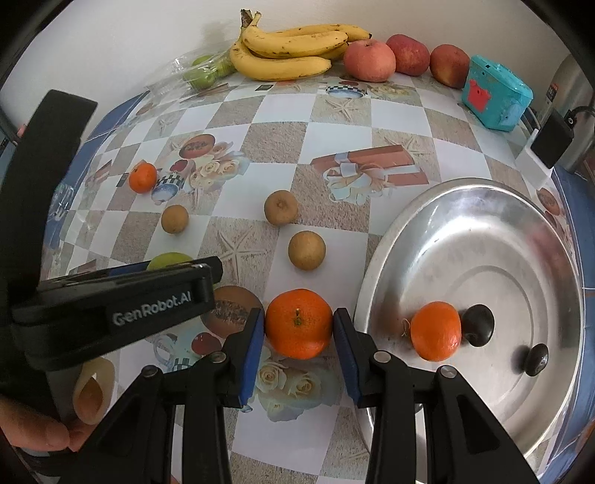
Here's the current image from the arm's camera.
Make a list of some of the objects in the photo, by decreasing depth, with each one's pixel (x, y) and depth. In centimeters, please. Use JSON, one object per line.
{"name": "green fruit", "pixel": [200, 79], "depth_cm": 27.6}
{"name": "yellow banana", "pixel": [253, 67], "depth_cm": 25.0}
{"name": "brown longan fruit", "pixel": [281, 207], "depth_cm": 16.0}
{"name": "black oval fruit", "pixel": [478, 321], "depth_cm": 10.9}

